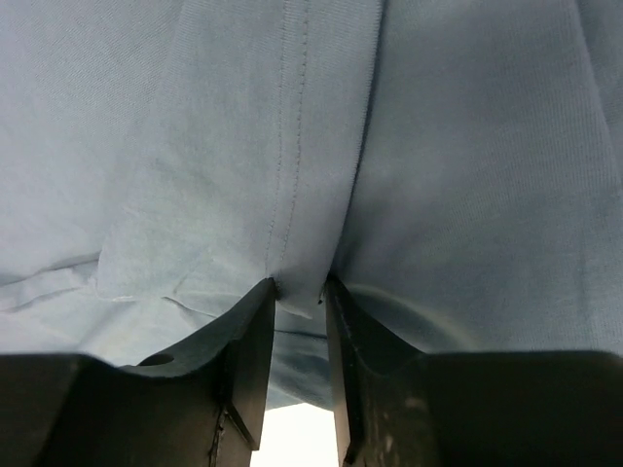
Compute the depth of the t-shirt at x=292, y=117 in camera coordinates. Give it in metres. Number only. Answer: 0.116
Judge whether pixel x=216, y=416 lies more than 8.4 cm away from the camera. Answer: no
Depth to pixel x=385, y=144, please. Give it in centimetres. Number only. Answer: 11.1
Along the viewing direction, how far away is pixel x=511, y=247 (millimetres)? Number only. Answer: 111
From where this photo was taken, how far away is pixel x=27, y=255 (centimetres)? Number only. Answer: 25.0
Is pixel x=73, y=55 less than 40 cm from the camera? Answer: yes
